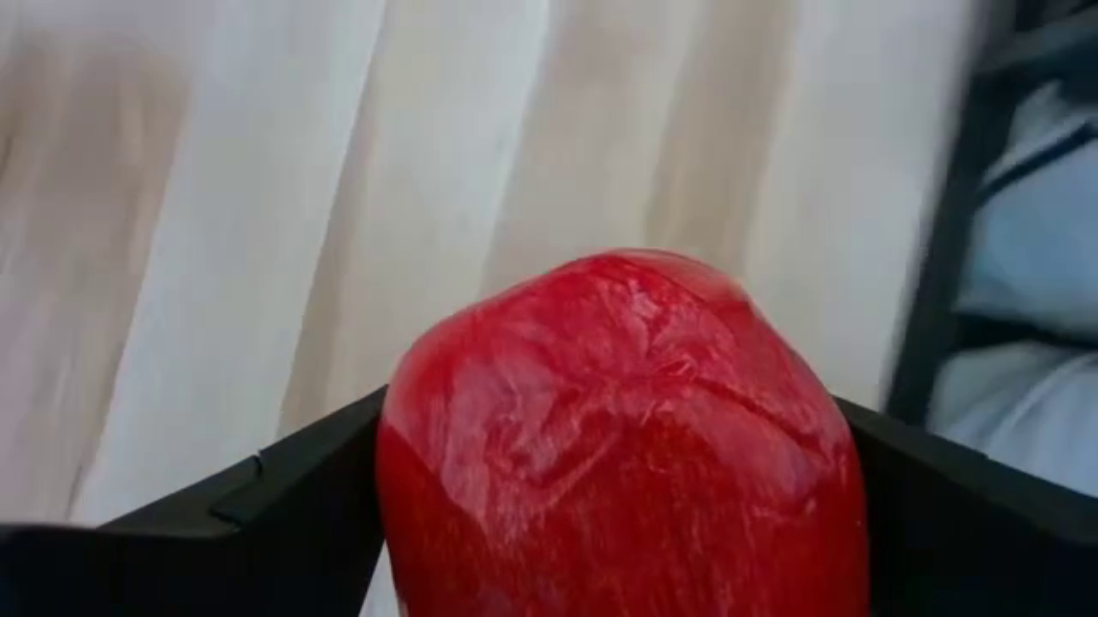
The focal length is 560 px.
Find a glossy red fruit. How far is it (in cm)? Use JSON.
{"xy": [620, 477], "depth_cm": 6.6}
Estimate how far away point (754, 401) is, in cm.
6.9
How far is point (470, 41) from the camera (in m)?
0.161
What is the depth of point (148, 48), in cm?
14.7
